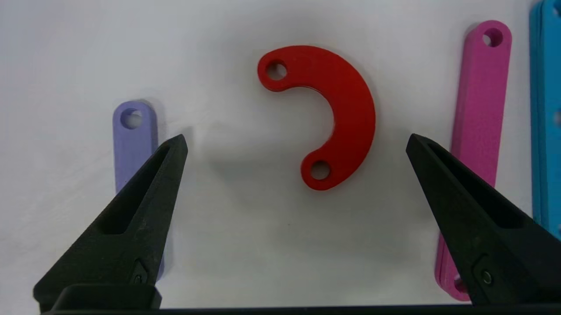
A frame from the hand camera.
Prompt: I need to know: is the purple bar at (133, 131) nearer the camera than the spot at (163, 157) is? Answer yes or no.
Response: no

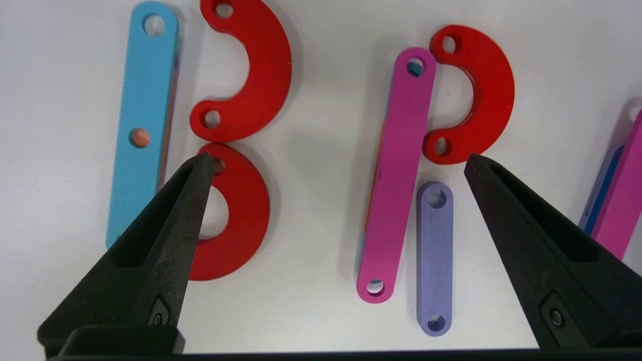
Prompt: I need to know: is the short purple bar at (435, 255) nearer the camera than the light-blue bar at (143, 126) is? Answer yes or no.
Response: no

